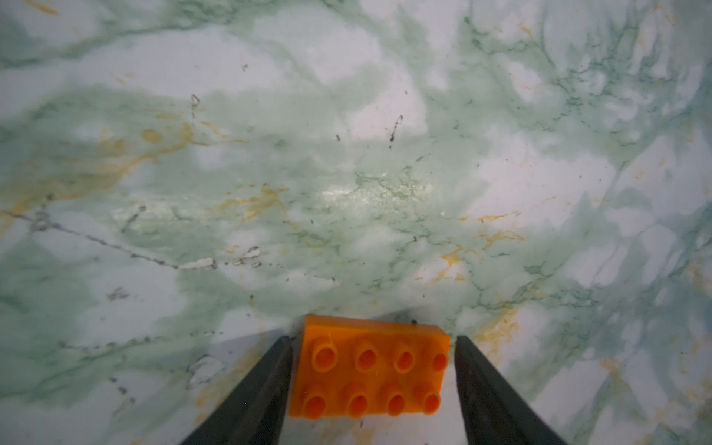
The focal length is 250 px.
### how far is the orange brick away from the gripper tips
(Unit: cm)
From the fingertips, the distance to the orange brick comes to 0.6cm.

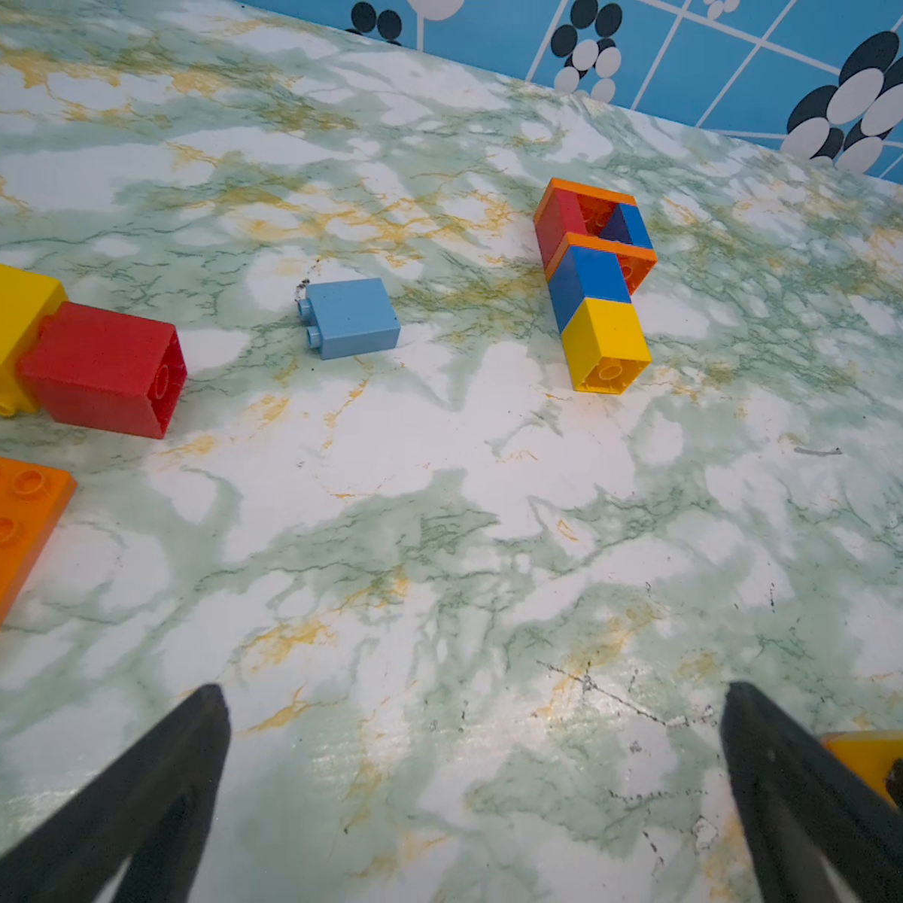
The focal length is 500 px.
### how far is the smooth pale blue plastic brick @ column 348, row 314 away from the gripper tips
(Unit: cm)
From the fingertips, the distance to the smooth pale blue plastic brick @ column 348, row 314 comes to 19.1cm.

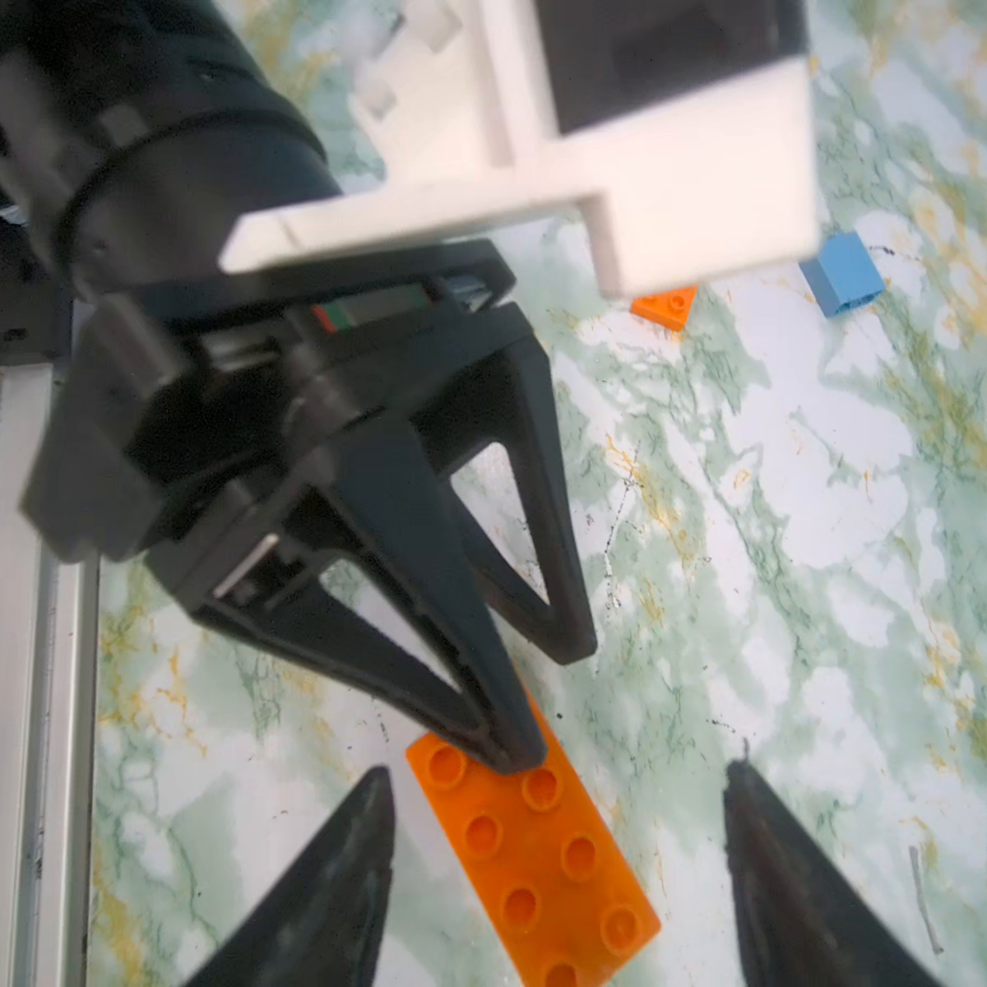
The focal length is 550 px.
### how far is the orange brick @ column 560, row 892 away from the gripper tips
(Unit: cm)
From the fingertips, the distance to the orange brick @ column 560, row 892 comes to 4.0cm.

